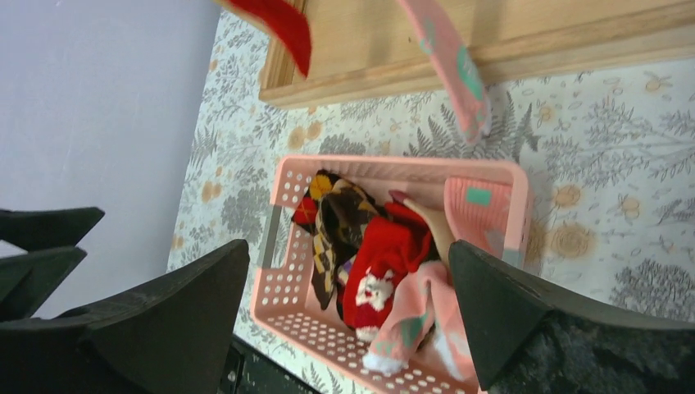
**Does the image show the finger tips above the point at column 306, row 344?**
Yes.

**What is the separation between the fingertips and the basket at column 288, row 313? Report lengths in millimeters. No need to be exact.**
My estimate: 345 mm.

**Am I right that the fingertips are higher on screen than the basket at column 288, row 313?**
Yes.

